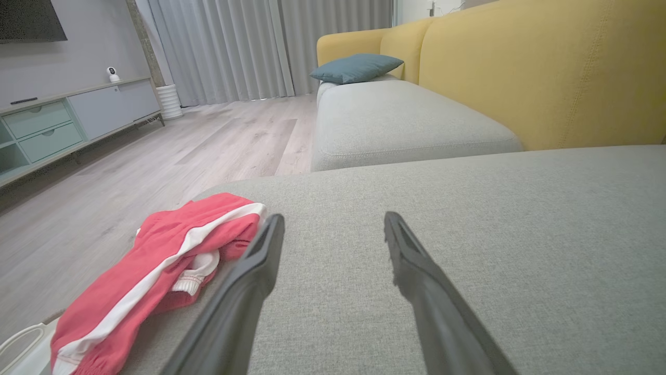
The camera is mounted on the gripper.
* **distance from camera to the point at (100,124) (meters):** 1.93
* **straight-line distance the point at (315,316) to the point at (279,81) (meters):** 3.78
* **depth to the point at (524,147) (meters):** 0.70
